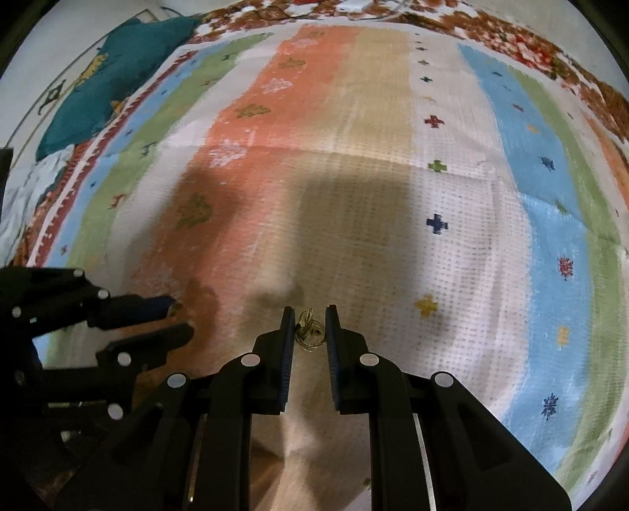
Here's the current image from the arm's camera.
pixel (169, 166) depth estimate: 217 mm
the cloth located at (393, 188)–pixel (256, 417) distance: 183 mm
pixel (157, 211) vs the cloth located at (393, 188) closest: the cloth located at (393, 188)
